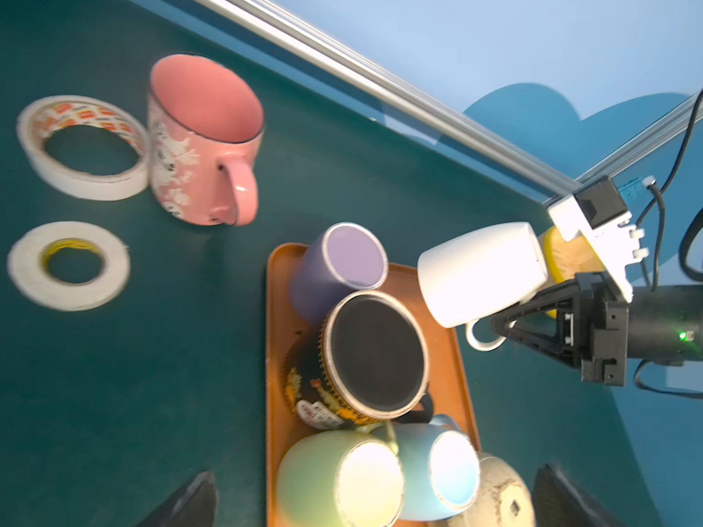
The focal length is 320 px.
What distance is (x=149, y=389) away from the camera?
26.7cm

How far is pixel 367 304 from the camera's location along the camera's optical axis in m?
0.267

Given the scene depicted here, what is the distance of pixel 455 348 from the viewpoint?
0.436m

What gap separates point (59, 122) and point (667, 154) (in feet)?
3.256

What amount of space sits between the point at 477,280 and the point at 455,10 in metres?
0.424

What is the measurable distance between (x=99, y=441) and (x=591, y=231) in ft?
1.288

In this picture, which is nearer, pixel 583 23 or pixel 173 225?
pixel 173 225

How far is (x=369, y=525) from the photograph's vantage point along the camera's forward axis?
19.6 centimetres

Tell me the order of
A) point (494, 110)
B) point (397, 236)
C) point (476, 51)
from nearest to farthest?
point (397, 236) → point (476, 51) → point (494, 110)

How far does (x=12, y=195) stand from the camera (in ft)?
0.952

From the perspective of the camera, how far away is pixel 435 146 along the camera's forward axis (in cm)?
65.4

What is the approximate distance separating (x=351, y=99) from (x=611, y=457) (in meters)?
0.761

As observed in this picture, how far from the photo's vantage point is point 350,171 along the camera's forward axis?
0.503 metres

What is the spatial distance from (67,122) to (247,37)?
260 millimetres

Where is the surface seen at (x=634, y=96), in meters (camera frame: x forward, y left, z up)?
(0.606, -0.556, 0.304)

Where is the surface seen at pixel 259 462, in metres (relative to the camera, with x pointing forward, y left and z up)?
(0.276, 0.081, -0.169)

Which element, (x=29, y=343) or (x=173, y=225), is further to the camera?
(x=173, y=225)

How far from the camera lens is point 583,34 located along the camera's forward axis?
519 mm

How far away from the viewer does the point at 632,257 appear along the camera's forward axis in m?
0.215

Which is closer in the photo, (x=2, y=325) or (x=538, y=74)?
(x=2, y=325)

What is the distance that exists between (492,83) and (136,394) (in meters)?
0.670

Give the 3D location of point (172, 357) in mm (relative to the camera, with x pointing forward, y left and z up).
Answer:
(285, 157, -79)

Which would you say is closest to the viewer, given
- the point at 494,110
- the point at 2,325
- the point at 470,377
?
the point at 2,325
